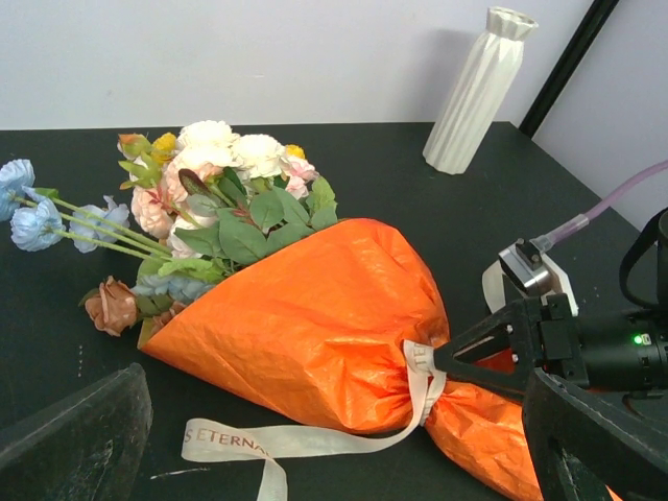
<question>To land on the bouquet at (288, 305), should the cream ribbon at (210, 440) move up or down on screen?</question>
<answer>up</answer>
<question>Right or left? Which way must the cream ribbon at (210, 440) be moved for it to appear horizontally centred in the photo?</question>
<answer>right</answer>
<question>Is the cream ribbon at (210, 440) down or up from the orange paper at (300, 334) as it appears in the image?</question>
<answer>down</answer>
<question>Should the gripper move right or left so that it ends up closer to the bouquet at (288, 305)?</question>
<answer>left</answer>
